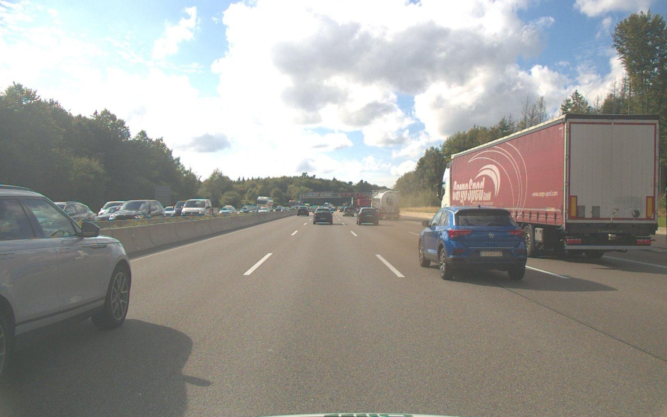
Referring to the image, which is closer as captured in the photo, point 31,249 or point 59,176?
point 31,249

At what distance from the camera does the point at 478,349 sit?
19.6ft

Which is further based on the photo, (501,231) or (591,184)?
(591,184)

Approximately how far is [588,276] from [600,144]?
11.3 feet

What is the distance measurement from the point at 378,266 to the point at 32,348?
10.3 metres

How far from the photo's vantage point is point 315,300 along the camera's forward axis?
9.29 metres

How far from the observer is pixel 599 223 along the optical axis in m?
14.2

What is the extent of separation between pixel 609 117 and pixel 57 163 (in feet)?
228

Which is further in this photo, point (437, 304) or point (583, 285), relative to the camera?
point (583, 285)

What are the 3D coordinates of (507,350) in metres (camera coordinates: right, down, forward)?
(1.81, 1.49, 6.01)

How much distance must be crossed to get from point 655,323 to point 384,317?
3.63 metres

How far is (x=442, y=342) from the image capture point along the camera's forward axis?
20.8ft

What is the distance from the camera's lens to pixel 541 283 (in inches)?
426

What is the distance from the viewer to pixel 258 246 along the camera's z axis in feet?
70.2

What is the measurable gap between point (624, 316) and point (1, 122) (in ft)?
225

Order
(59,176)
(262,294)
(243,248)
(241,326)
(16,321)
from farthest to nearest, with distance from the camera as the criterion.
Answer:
1. (59,176)
2. (243,248)
3. (262,294)
4. (241,326)
5. (16,321)

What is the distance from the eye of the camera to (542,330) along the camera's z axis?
6990 millimetres

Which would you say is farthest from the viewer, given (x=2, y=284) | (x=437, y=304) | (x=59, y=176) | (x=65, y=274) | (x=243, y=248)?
(x=59, y=176)

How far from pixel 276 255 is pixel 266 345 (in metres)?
11.1

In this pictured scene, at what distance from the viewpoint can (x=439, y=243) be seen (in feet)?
41.9

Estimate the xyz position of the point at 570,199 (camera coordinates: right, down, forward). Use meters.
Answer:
(6.14, -0.13, 14.89)

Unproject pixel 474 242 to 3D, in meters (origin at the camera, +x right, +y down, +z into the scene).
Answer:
(2.51, 0.66, 10.40)

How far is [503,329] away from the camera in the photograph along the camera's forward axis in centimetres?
711
